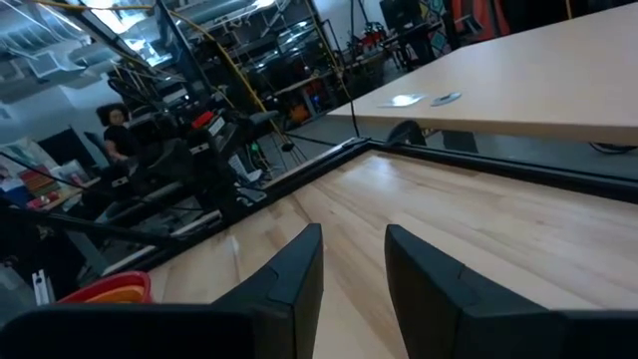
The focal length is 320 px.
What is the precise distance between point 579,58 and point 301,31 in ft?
16.669

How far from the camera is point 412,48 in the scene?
4356 millimetres

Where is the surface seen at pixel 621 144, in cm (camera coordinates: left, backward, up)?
(-35.7, -38.0, 4.4)

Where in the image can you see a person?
(114,126)

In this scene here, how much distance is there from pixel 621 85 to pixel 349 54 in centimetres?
465.5

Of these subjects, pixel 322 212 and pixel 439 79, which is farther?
pixel 439 79

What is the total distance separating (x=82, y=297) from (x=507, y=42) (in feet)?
4.613

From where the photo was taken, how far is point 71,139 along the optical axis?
433.6 centimetres

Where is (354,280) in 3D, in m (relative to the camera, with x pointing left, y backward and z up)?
(-0.040, -0.387, -0.120)

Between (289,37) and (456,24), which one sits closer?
(456,24)

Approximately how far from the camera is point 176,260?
687 millimetres

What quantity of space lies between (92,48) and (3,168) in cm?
233.4

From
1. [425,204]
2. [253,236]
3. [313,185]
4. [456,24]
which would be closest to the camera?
[425,204]

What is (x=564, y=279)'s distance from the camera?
271 millimetres

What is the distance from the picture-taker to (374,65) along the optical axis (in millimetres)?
4587

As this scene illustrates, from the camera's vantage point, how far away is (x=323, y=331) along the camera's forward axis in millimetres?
332

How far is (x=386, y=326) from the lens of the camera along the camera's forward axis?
11.99 inches

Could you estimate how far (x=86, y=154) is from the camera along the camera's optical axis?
437.9 centimetres
